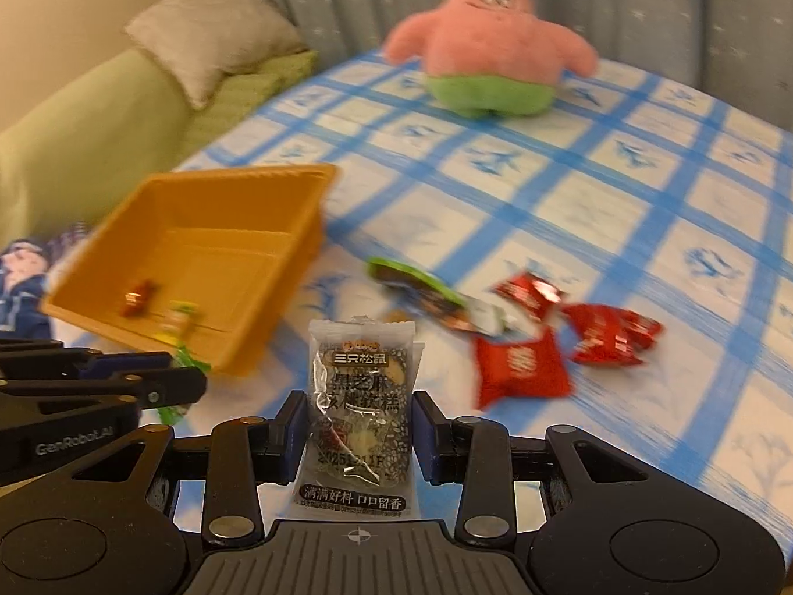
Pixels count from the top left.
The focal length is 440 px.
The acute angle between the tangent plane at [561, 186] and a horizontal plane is 0°.
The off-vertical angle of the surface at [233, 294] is 90°.
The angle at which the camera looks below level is 49°.
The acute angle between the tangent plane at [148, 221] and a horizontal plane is 76°.
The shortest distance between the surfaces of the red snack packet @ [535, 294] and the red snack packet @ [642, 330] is 0.048 m.
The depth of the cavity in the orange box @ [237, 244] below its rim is 0.064 m.
